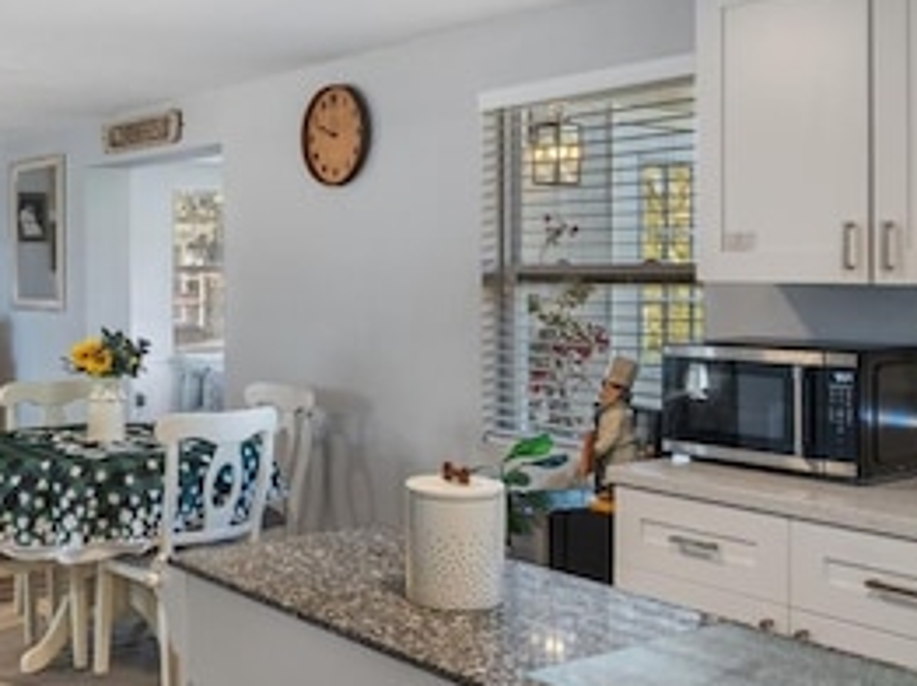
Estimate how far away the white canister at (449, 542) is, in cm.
171.9
